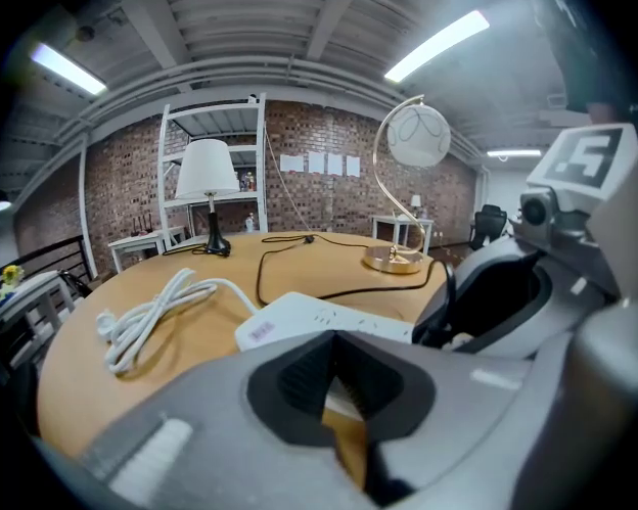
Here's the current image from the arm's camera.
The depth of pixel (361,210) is 210 cm.
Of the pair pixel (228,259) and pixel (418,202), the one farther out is pixel (418,202).
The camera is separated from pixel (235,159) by 127 cm.
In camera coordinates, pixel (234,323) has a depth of 16 cm.
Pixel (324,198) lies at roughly 190 cm from the camera.
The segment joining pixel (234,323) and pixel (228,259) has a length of 28 cm.
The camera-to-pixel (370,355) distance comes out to 6 cm.
